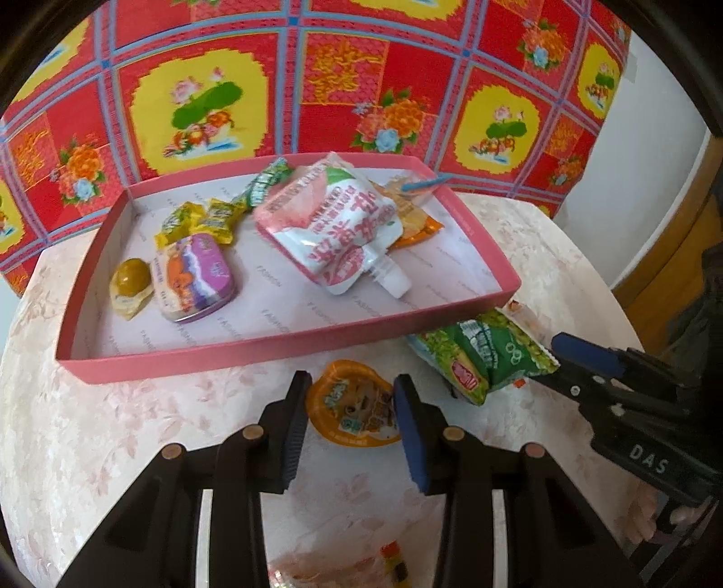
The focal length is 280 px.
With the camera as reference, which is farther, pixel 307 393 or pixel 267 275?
pixel 267 275

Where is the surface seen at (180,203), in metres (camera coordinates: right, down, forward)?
(-0.153, -0.094, 0.202)

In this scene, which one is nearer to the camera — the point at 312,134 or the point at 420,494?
the point at 420,494

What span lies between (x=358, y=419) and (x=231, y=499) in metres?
0.07

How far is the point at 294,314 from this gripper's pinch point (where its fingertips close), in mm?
50

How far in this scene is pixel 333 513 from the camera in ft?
0.32

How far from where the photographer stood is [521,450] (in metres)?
0.07

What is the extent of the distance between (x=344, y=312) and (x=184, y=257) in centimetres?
10.4

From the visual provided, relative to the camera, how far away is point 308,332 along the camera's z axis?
0.379 feet

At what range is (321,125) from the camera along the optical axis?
195mm

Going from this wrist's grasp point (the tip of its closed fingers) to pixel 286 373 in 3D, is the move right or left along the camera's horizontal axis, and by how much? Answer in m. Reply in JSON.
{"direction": "left", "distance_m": 0.031}

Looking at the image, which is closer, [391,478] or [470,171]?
[391,478]

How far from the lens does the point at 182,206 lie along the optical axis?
166 mm

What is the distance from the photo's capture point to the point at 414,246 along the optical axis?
20.1 cm

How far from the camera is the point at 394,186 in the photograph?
0.21 m

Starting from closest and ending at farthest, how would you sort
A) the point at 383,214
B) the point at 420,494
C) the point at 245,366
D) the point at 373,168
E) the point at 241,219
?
the point at 420,494 → the point at 245,366 → the point at 383,214 → the point at 241,219 → the point at 373,168

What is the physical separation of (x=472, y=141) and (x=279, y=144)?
0.20 m

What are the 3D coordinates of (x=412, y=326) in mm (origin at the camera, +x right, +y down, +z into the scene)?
(32, 10, 141)

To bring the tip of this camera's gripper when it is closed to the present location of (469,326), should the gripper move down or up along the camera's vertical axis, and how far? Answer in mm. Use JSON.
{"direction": "up", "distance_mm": 26}

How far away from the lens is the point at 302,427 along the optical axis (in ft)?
0.32

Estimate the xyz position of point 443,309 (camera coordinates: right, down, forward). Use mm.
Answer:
(46, 0, 132)

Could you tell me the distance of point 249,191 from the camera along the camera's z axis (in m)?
0.18

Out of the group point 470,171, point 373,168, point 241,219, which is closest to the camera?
point 241,219

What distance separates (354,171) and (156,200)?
0.18 meters

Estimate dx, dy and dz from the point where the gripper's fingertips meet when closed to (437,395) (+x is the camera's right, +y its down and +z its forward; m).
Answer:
(0.047, 0.011, 0.006)

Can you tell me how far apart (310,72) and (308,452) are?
24.9 centimetres

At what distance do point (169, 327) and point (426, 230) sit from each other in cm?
18.4
